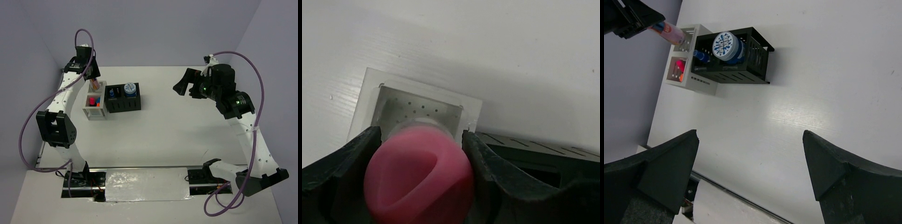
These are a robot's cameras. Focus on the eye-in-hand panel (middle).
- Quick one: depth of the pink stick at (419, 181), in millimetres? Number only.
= 98
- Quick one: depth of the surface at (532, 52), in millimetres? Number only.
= 390
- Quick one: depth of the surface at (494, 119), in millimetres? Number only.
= 387
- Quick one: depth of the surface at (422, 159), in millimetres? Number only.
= 99
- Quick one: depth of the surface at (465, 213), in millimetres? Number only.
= 103
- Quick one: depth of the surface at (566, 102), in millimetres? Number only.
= 399
